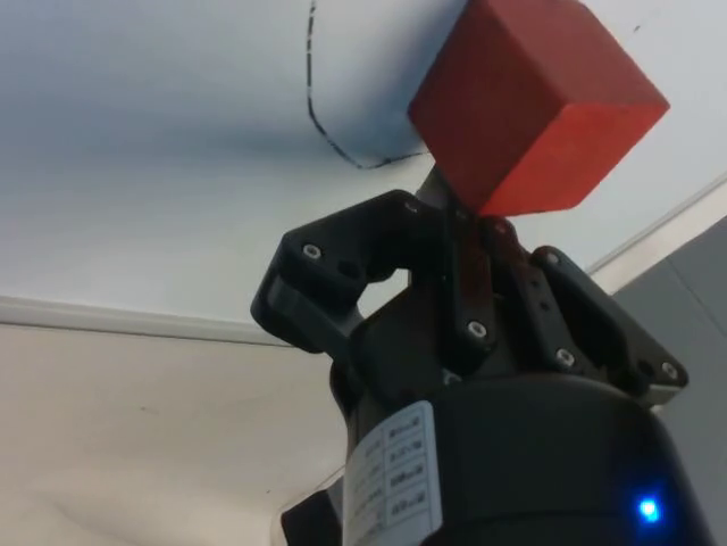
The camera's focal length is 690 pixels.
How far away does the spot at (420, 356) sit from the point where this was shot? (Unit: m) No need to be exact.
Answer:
0.14 m
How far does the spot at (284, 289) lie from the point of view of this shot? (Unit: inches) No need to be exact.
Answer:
6 in
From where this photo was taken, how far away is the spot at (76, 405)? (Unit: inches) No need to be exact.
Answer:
14 in
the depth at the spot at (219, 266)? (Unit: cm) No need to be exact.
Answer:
30 cm
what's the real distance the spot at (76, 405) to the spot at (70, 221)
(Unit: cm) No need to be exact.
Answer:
16 cm
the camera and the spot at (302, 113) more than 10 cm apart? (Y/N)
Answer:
Y
